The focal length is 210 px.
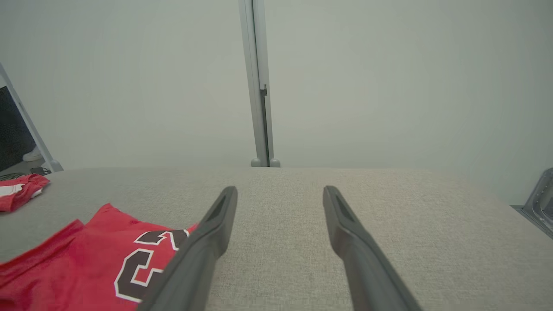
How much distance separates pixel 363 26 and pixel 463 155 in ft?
1.785

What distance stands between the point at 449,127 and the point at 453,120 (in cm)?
2.3

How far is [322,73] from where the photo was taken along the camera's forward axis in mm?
652

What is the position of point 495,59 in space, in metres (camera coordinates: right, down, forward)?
(0.619, -0.320, 0.565)

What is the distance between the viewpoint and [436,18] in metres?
0.544

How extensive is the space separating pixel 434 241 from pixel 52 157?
1.430 meters

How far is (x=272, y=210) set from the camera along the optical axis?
32.8 centimetres

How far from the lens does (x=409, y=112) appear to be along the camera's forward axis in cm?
67.0

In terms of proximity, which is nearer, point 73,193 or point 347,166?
point 73,193

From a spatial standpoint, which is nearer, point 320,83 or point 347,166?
point 320,83

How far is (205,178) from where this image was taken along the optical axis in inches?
17.31

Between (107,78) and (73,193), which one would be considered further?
(107,78)

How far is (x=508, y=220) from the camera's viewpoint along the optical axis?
11.47 inches

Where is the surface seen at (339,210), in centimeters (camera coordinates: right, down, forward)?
(2.7, 1.6, 8.9)

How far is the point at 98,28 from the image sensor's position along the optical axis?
2.194 ft

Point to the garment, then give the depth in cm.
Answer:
(86, 259), 21.2 cm

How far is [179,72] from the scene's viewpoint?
27.86 inches

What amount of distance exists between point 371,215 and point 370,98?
48.9 centimetres
